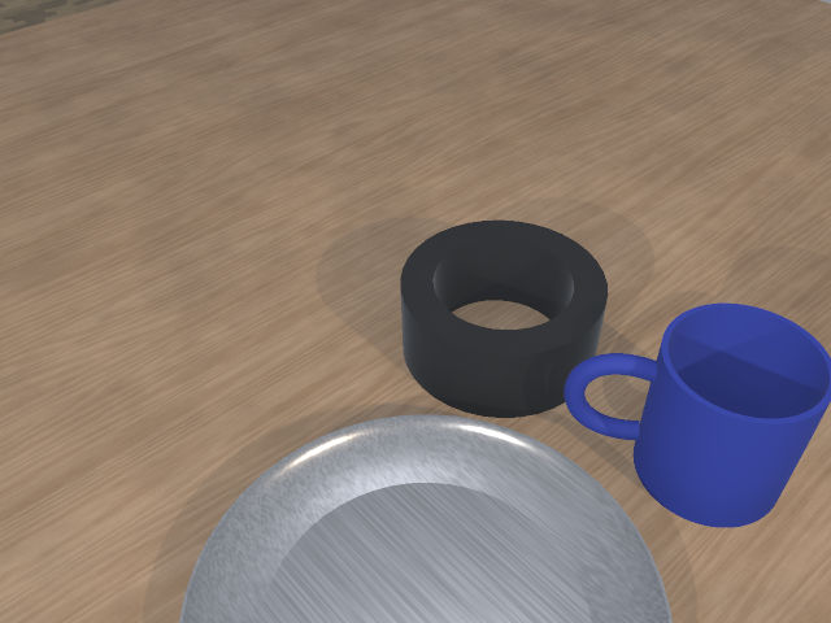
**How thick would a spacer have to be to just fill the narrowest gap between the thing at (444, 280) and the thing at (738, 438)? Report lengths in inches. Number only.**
0.7

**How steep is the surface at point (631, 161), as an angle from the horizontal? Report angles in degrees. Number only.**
0

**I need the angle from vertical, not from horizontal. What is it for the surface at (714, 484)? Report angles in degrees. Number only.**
1

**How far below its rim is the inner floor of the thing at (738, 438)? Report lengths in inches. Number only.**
2.9

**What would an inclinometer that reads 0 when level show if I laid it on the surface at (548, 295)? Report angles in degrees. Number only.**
90

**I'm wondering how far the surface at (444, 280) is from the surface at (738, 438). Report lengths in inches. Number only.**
7.4

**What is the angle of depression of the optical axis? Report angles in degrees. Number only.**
43

